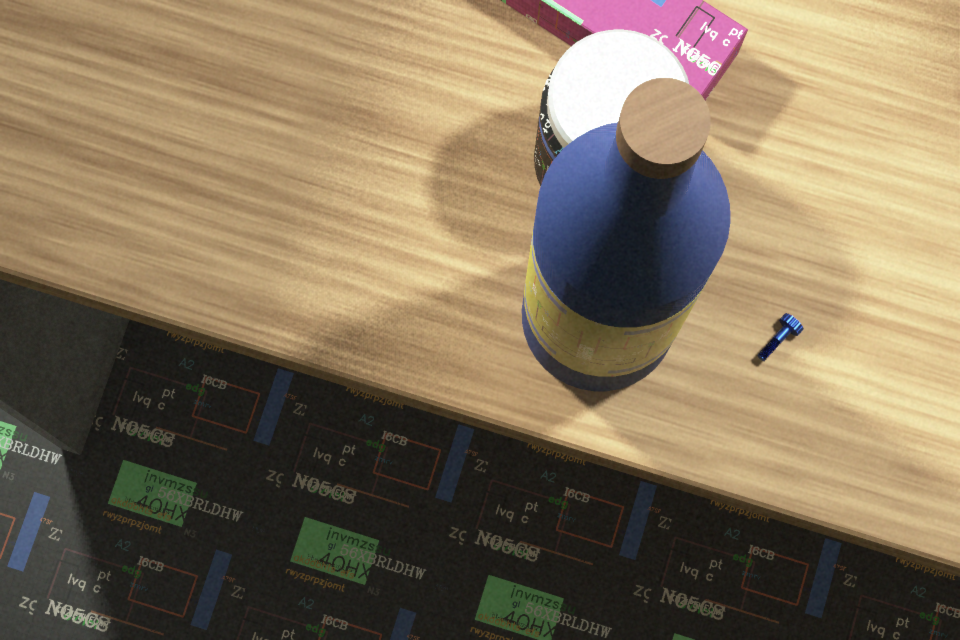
the bottle near (x=624, y=240) observed depth	678 millimetres
Distance (the bottle near (x=624, y=240), the bolt near (x=781, y=335))	235 millimetres
closer: the surface at (x=637, y=158) or the surface at (x=524, y=192)	the surface at (x=637, y=158)
depth excess of the surface at (x=15, y=420) over the surface at (x=542, y=145)	944 millimetres
distance camera to the bolt near (x=781, y=335)	890 millimetres
